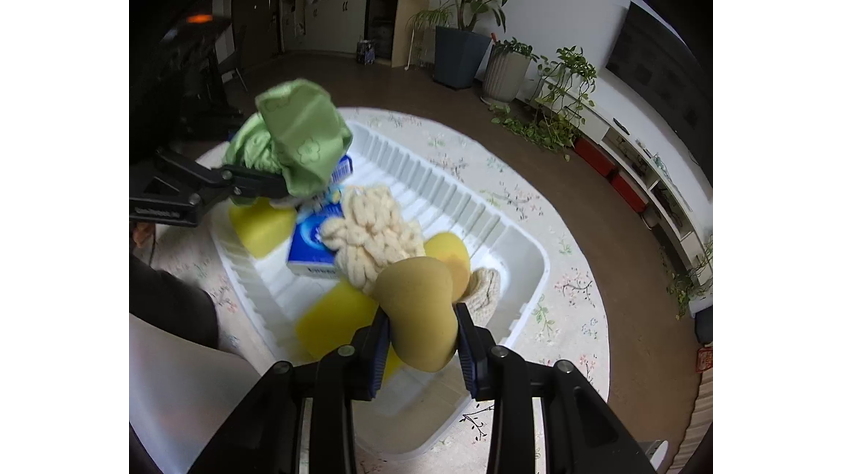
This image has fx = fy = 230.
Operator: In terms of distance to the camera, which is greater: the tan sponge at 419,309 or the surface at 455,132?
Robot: surface at 455,132
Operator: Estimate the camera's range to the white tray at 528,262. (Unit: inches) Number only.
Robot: 6.9
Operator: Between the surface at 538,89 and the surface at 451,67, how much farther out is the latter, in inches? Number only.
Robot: 7.6
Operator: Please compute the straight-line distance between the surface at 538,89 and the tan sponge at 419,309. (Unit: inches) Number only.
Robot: 66.4
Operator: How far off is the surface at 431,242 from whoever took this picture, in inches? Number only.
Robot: 6.0
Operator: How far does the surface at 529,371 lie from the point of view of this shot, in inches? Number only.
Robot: 2.6
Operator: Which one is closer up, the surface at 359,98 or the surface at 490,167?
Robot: surface at 490,167
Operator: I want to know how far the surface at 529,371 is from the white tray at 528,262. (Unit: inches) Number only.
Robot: 4.9
